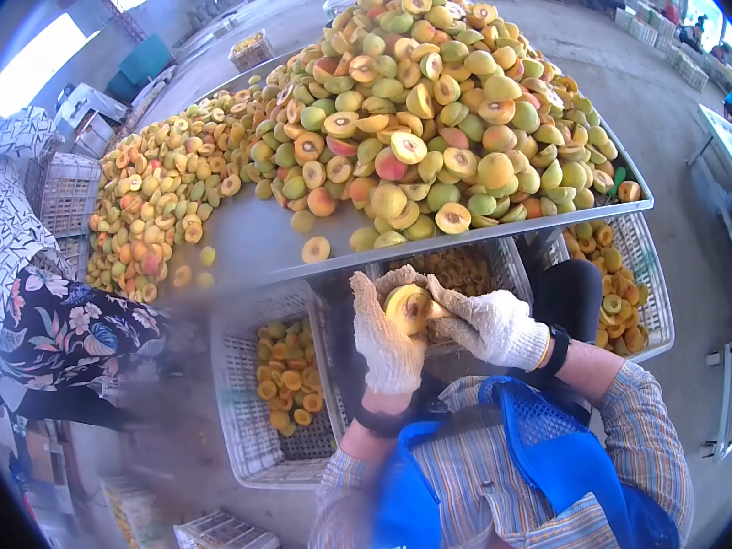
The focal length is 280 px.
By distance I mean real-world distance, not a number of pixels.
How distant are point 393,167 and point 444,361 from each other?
1.975ft

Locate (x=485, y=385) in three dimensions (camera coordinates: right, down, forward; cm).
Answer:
(19.1, 17.9, 39.8)

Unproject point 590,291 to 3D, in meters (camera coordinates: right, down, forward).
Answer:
(0.404, 0.032, 0.386)

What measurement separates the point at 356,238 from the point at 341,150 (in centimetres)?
17.6

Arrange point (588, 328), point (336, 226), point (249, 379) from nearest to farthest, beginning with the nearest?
point (588, 328) < point (336, 226) < point (249, 379)

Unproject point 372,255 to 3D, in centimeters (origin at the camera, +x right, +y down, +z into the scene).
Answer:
(1.1, -3.4, 50.0)

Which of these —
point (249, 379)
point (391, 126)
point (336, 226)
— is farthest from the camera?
point (249, 379)

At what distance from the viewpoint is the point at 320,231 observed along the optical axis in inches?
23.86

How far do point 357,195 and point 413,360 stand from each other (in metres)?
0.359

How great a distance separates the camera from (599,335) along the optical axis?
0.594 meters

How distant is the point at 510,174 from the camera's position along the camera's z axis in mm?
403

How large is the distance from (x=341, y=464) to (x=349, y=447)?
2.8 cm

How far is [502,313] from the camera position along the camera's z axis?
28.4cm

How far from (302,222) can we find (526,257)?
65.2cm

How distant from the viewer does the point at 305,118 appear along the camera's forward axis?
525 millimetres

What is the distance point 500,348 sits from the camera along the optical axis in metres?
0.278

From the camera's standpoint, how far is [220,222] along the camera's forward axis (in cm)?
69.5

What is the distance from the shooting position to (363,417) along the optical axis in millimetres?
303

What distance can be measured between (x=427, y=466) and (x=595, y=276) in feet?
1.412

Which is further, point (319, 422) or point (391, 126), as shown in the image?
point (319, 422)

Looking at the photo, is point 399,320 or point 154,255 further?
point 154,255

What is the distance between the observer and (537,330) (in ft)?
0.944

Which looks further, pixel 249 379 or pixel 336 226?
pixel 249 379
